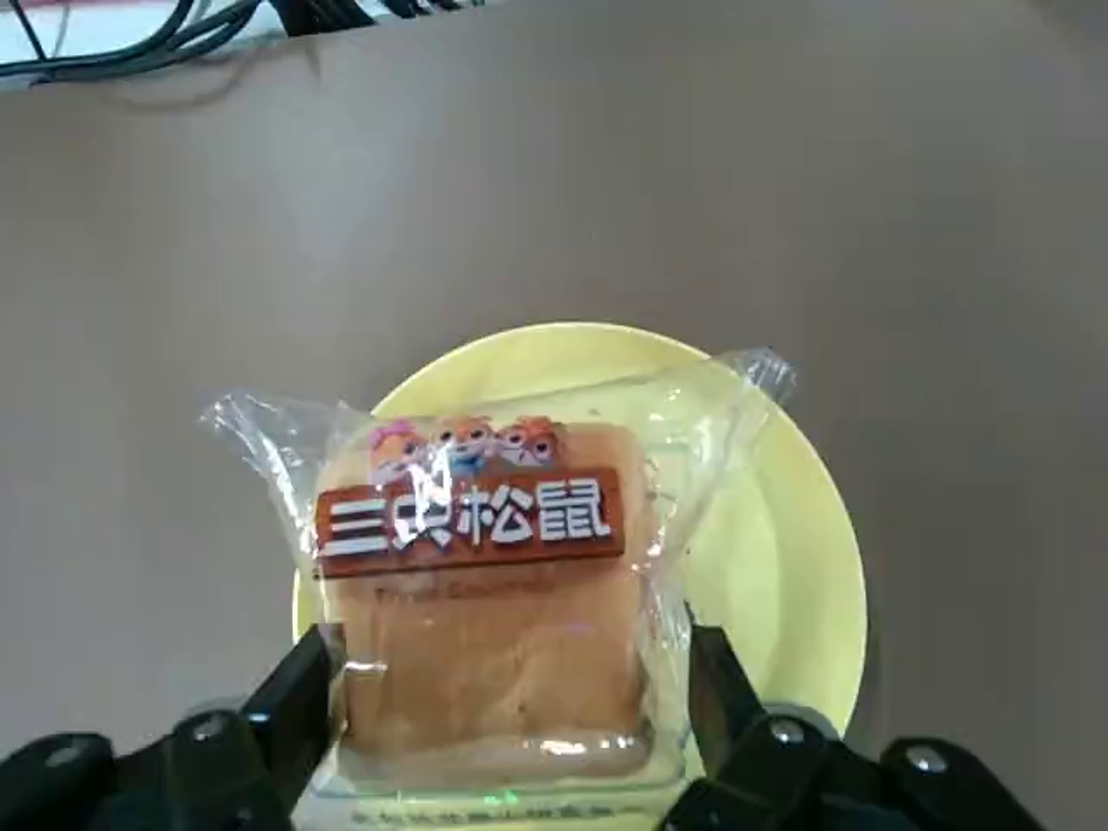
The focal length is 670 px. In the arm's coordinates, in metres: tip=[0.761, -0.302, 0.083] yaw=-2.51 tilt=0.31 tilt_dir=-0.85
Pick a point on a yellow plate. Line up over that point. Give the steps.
Yellow plate: at (785, 541)
Going straight down, the gripper lands at: (521, 642)
Gap right in the picture: about 0.083 m
Gap up in the picture: about 0.025 m
Picture right, in the arm's axes = (cos(yaw), sin(yaw)) = (cos(-2.51), sin(-2.51)) = (-0.807, -0.590)
Picture up, in the arm's axes = (-sin(yaw), cos(yaw)) = (0.590, -0.807)
Move = gap right * picture right + gap up * picture up = 0.083 * (-0.807, -0.590) + 0.025 * (0.590, -0.807) = (-0.052, -0.069) m
Target = tip + move = (0.761, -0.302) + (-0.052, -0.069) = (0.709, -0.371) m
Distance to move = sqrt((-0.052)^2 + (-0.069)^2) = 0.086 m
Already lined up (within 0.02 m)? 0.086 >= 0.02, so no
